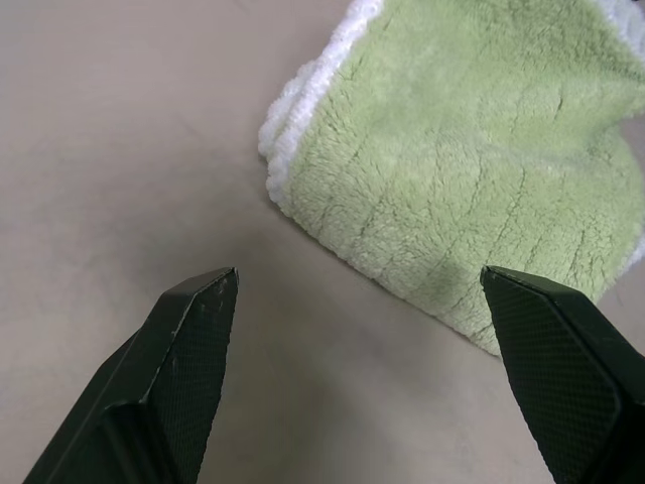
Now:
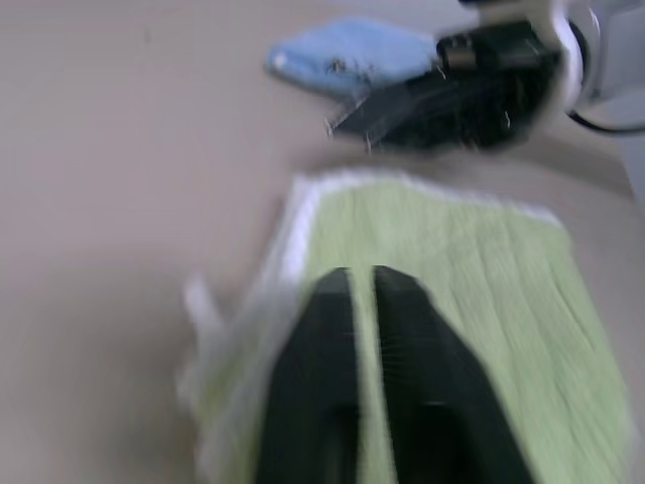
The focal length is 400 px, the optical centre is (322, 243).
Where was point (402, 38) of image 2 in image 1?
out of view
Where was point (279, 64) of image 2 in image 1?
out of view
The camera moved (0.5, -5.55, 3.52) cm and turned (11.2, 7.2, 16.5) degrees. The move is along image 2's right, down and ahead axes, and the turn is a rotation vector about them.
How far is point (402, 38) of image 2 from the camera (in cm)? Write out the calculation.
Same point in image 1: out of view, so can't triangulate
Depth ≈ 38.1 cm
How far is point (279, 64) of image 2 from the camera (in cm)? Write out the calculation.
Same point in image 1: out of view, so can't triangulate
Depth ≈ 33.7 cm
